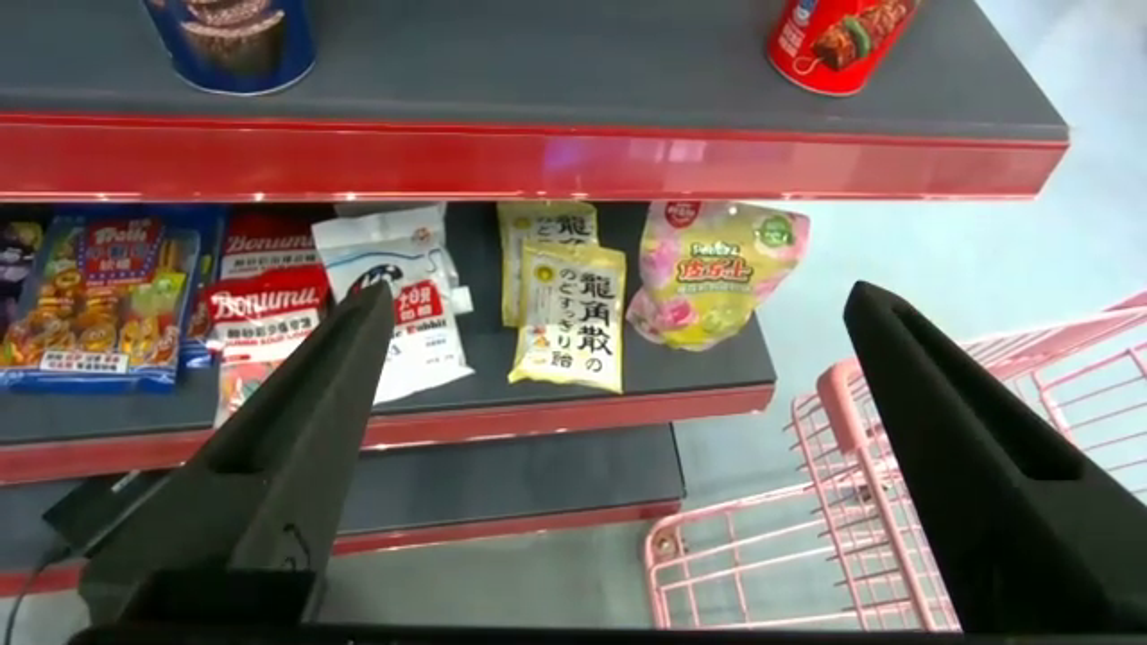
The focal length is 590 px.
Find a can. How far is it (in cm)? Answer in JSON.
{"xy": [834, 36], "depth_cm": 33.6}
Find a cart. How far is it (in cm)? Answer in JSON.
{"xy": [802, 556], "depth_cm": 109.0}
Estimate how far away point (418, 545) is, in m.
1.033
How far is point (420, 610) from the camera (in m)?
1.003
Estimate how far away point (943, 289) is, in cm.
151.4
